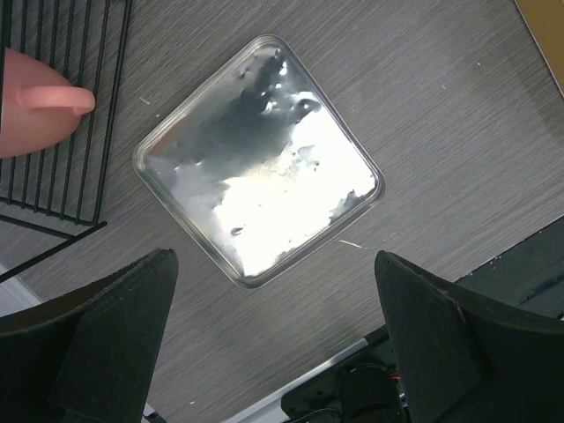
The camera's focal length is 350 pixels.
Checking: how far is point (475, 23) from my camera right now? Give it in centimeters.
29.4 cm.

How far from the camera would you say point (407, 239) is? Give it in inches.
13.7 in.

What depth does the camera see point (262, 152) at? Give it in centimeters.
33.0 cm.

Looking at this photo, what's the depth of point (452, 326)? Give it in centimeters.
8.4 cm.

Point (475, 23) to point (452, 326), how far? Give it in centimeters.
31.0 cm.

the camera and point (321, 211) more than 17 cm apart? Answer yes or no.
Yes.

